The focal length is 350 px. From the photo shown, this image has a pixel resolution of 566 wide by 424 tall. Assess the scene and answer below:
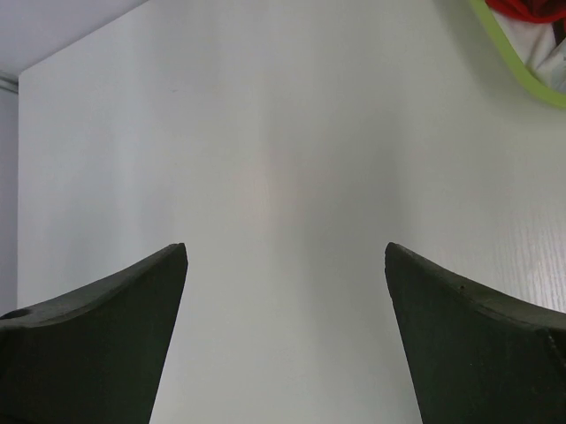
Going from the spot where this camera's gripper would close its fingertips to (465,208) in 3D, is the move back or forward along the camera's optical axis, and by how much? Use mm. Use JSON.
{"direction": "forward", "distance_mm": 191}

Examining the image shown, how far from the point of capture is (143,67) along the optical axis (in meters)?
0.586

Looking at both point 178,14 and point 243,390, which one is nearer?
point 243,390

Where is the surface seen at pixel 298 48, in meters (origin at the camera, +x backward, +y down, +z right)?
(-0.450, -0.211, 0.018)

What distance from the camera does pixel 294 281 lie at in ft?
1.384

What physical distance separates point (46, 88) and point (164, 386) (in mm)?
643

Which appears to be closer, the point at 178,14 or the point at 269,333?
the point at 269,333

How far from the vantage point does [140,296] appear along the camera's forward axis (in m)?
0.105

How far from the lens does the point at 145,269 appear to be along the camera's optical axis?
0.111 metres

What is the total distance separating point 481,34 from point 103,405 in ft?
1.392

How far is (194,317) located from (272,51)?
0.384 m

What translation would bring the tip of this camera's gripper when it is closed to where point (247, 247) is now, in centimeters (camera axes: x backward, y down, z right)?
(-30.6, 3.2, -4.8)

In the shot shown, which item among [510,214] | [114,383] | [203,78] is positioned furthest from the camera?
[203,78]

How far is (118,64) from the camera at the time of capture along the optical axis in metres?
0.617

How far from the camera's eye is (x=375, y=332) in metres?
0.374

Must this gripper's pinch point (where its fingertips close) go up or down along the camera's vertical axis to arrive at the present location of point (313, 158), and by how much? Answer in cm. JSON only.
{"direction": "up", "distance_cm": 8.0}

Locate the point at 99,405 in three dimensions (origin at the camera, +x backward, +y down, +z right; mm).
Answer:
(-83, 48, -45)

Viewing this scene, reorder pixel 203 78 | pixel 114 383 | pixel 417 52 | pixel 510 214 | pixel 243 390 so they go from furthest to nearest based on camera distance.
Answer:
1. pixel 203 78
2. pixel 243 390
3. pixel 417 52
4. pixel 510 214
5. pixel 114 383

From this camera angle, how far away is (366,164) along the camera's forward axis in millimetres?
391

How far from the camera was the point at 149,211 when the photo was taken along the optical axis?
54.4 cm

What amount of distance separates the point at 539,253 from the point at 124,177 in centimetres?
57.7

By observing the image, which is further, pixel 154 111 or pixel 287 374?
pixel 154 111

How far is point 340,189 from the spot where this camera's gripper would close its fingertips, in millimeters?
265

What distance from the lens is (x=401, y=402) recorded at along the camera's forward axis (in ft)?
1.174

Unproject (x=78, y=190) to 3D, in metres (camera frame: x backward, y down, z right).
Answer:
(-0.638, -0.036, -0.382)

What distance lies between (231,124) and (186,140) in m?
0.083

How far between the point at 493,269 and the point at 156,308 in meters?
0.324
